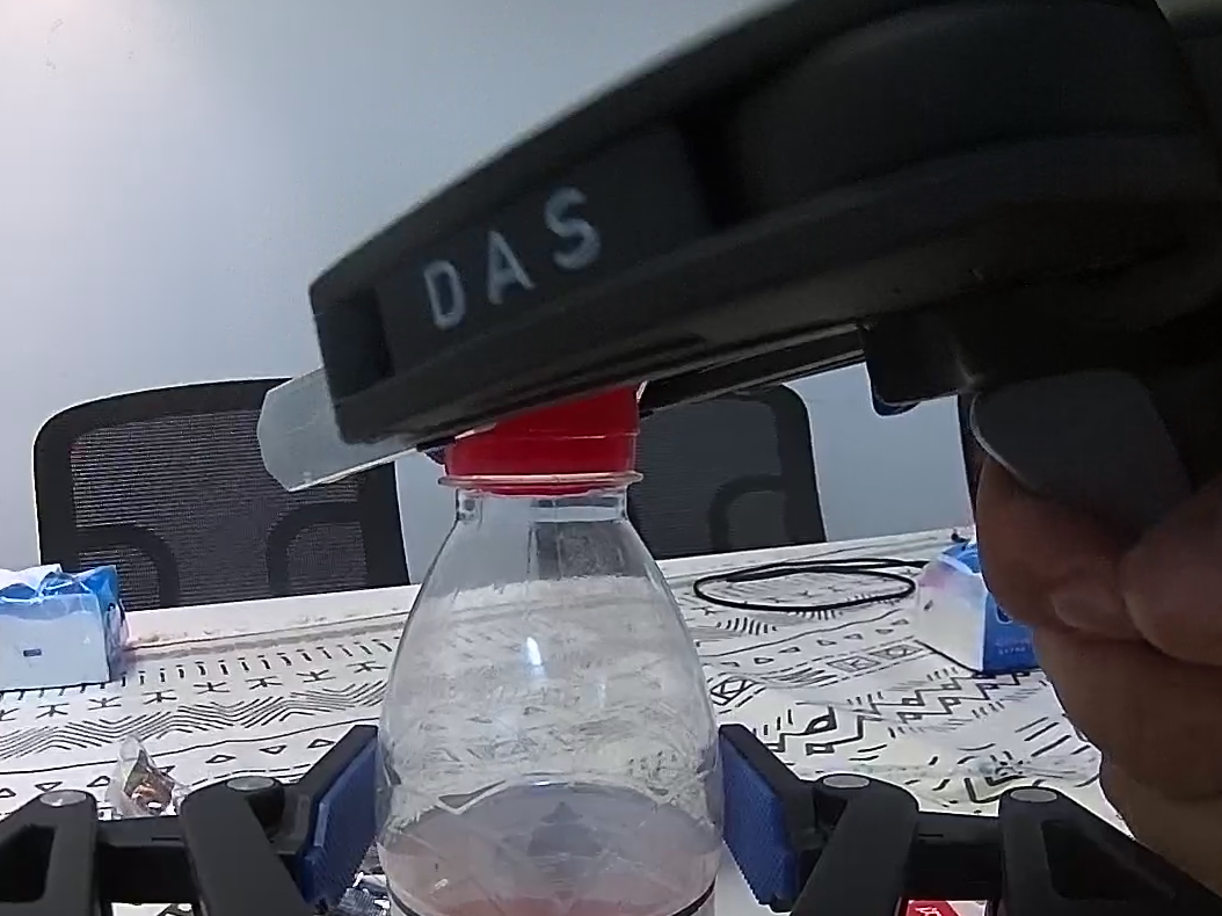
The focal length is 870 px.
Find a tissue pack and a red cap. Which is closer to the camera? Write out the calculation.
Tissue pack: at (958, 618), depth ≈ 54.4 cm
Red cap: at (565, 445), depth ≈ 11.8 cm
Depths: 11.8 < 54.4
Closer: red cap
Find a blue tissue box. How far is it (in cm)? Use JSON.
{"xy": [50, 634], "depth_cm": 53.5}
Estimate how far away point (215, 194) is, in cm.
139.4
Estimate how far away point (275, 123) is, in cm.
141.5
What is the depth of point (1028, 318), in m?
0.078
